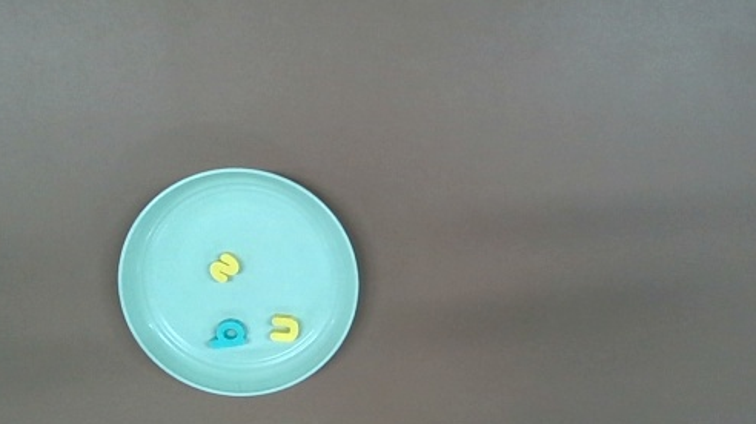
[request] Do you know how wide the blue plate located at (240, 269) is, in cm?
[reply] ~19.7 cm
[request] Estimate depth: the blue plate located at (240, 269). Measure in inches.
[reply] ~20.3 in
